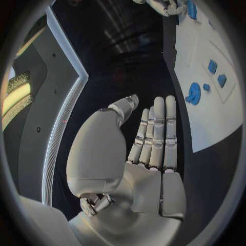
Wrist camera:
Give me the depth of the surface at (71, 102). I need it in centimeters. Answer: 128 cm or so.
